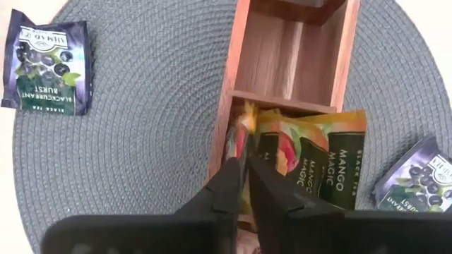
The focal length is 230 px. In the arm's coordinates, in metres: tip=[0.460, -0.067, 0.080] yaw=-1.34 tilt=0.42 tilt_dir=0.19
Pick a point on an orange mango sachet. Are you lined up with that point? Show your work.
Orange mango sachet: at (318, 159)
Spot straight below the gripper: (234, 156)
Offset right in the picture ≈ 0.045 m
Offset up in the picture ≈ 0.003 m
Picture right, in the arm's axes = (cos(yaw), sin(yaw)) = (cos(-1.34), sin(-1.34)) = (0.229, -0.973)
Picture up, in the arm's axes = (-sin(yaw), cos(yaw)) = (0.973, 0.229)
Move = offset right × picture right + offset up × picture up = 0.045 × (0.229, -0.973) + 0.003 × (0.973, 0.229) = (0.013, -0.043) m
New position = tip + move = (0.460, -0.067) + (0.013, -0.043) = (0.473, -0.110) m
Length of the move = √(0.013² + (-0.043)²) = 0.045 m
Lined up (within 0.02 m)? 0.045 ≥ 0.02, so no
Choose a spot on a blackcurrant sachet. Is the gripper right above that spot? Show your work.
Blackcurrant sachet: at (413, 176)
Spot straight below the gripper: (234, 156)
Offset right in the picture ≈ 0.148 m
Offset up in the picture ≈ -0.016 m
Picture right, in the arm's axes = (cos(yaw), sin(yaw)) = (cos(-1.34), sin(-1.34)) = (0.229, -0.973)
Picture up, in the arm's axes = (-sin(yaw), cos(yaw)) = (0.973, 0.229)
Move = offset right × picture right + offset up × picture up = 0.148 × (0.229, -0.973) + (-0.016) × (0.973, 0.229) = (0.018, -0.148) m
New position = tip + move = (0.460, -0.067) + (0.018, -0.148) = (0.478, -0.215) m
Length of the move = √(0.018² + (-0.148)²) = 0.149 m
Lined up (within 0.02 m)? 0.149 ≥ 0.02, so no
